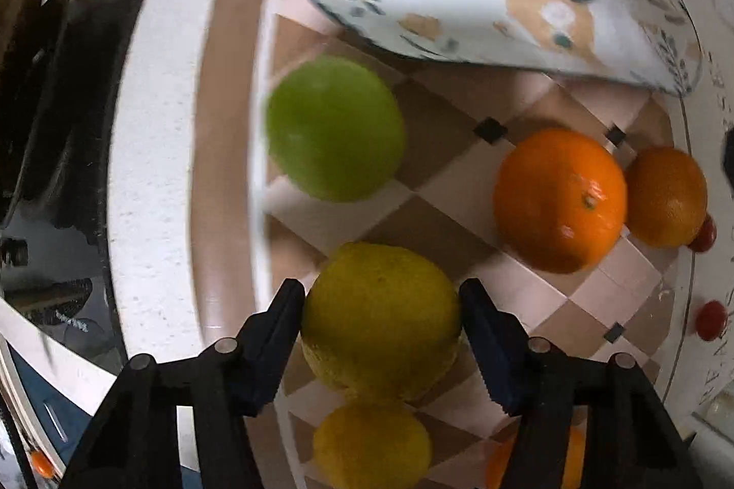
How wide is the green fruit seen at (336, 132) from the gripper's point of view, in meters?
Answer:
0.051 m.
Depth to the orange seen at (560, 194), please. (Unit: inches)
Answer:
3.8 in.
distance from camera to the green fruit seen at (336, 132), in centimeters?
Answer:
10.2 cm.
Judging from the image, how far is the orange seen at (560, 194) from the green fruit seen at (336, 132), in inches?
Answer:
3.2 in.
